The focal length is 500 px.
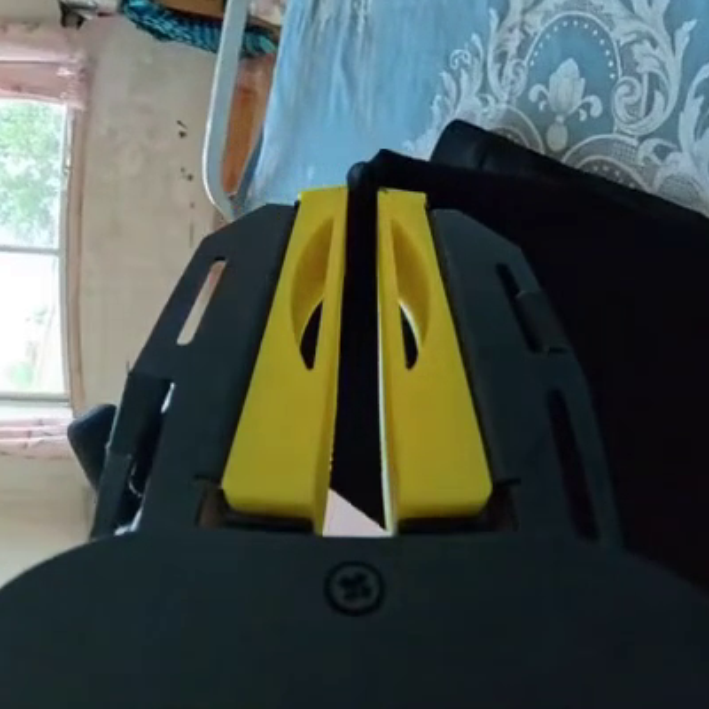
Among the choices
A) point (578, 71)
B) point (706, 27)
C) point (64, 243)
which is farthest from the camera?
point (64, 243)

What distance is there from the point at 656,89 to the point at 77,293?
11.543 ft

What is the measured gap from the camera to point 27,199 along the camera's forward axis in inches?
108.56

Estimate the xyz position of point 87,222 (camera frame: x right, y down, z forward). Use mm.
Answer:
(-1720, -759, 2849)

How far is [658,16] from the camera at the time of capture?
0.724 ft

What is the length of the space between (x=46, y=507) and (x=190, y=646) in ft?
15.481

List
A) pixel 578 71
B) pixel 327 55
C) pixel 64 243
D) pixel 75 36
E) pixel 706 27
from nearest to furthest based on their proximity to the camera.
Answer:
pixel 706 27
pixel 578 71
pixel 327 55
pixel 75 36
pixel 64 243

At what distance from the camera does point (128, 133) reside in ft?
8.609

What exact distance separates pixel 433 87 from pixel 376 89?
0.114m

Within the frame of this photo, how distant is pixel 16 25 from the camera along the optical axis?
6.383ft

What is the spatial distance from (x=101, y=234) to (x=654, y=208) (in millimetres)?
3296

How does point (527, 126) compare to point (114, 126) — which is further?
point (114, 126)

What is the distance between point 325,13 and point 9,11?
8.701 feet

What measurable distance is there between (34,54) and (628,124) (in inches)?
119.45

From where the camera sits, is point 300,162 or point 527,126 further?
point 300,162

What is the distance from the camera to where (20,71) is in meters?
2.134

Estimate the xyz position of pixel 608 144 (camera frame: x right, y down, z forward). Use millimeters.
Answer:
(168, -128, 278)

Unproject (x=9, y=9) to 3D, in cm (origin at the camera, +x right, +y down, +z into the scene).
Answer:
(-198.0, -175.5, 190.8)

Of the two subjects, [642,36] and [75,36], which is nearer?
[642,36]

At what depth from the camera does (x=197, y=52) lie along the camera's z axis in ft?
8.187

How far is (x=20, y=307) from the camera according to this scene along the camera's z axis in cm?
318.1

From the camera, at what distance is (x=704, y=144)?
22.0 centimetres

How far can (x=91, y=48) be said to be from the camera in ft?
7.342
